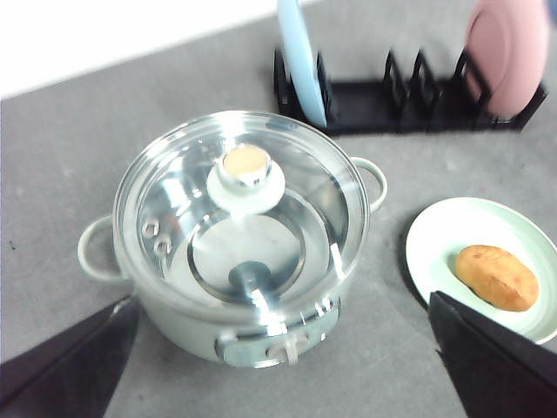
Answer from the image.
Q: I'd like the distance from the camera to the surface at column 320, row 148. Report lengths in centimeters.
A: 43.8 centimeters
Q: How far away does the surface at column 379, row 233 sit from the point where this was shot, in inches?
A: 21.2 inches
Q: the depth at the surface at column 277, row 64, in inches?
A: 24.9 inches
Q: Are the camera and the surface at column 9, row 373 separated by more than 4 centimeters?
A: yes
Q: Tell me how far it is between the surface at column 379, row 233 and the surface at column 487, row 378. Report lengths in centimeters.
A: 45.6 centimeters
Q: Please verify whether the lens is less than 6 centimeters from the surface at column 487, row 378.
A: no
